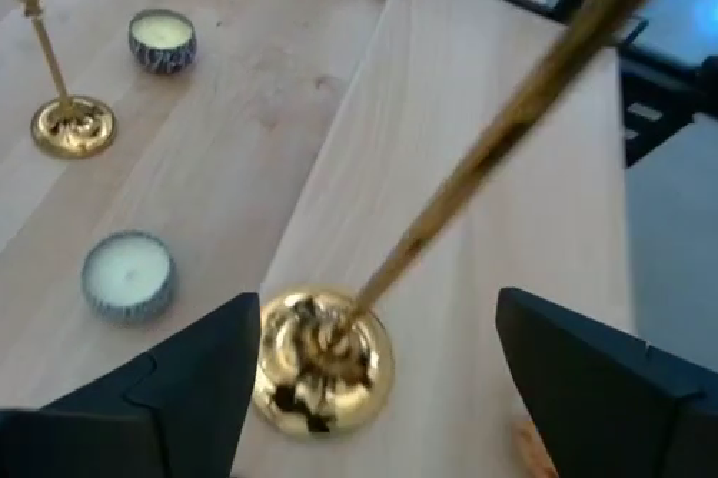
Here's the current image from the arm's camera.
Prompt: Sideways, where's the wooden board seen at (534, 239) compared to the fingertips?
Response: 10.6 centimeters right

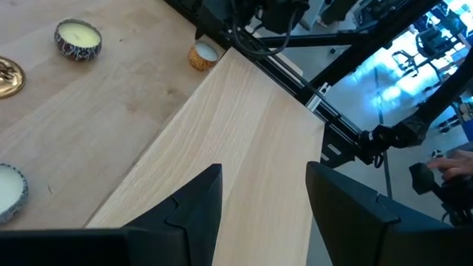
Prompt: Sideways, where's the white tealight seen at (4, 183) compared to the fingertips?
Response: 24.5 centimeters left

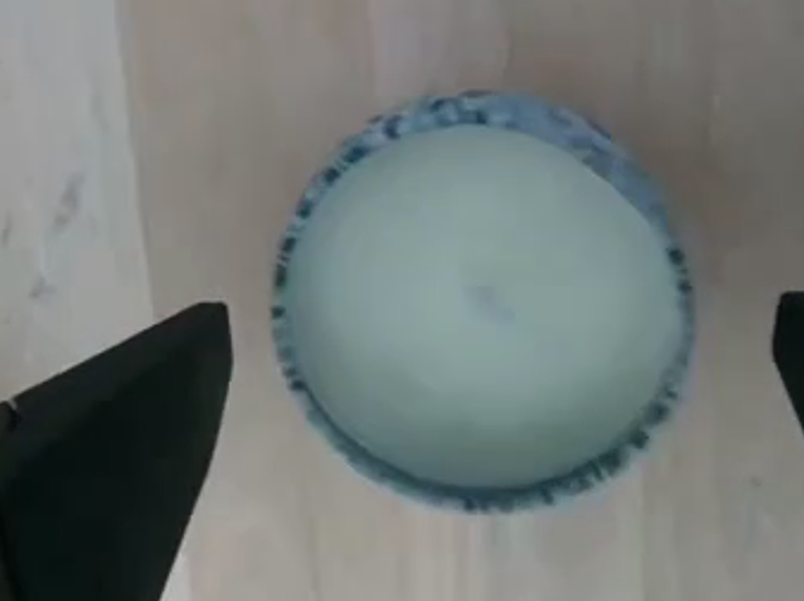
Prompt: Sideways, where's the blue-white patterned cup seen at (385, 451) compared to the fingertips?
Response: 1.6 centimeters left

